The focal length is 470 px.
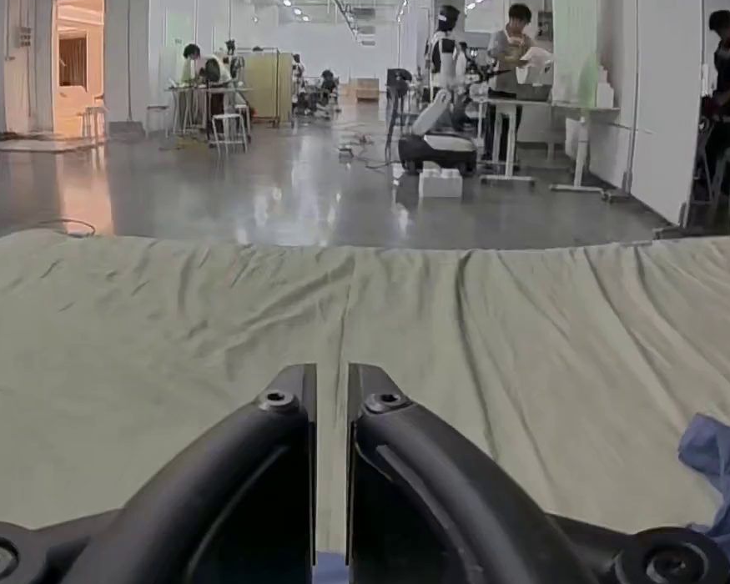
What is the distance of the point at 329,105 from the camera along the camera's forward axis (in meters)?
6.516

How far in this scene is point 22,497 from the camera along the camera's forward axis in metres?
0.360

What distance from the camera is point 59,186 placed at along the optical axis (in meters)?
3.621

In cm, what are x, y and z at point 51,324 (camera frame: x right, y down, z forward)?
(-48.5, 7.9, 64.9)

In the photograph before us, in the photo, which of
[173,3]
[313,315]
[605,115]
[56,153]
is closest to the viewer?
[313,315]

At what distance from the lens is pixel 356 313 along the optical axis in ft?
2.550

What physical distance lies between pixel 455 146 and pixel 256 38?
14.516 ft

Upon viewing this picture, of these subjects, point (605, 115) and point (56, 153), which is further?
point (56, 153)

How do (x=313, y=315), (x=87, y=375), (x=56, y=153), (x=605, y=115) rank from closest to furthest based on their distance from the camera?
(x=87, y=375) → (x=313, y=315) → (x=605, y=115) → (x=56, y=153)

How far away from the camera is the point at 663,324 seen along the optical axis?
713 mm

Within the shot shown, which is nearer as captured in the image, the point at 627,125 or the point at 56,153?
the point at 627,125

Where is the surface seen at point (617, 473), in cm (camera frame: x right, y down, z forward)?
(25.9, 20.4, 44.4)

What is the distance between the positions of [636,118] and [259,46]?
5.672 metres

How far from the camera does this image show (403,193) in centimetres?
370.1

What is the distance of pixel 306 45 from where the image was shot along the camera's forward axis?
6462 mm

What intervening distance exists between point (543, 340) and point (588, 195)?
3369mm

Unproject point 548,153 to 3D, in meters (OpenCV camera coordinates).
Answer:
(1.975, -1.385, 4.673)

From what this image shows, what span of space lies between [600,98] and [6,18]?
7.705m

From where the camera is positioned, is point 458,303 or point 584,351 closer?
point 584,351

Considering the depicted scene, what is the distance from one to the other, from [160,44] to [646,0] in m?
6.341

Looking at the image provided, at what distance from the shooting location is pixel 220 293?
2.685ft

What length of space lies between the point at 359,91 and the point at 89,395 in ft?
21.732

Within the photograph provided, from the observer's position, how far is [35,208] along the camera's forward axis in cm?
305.4
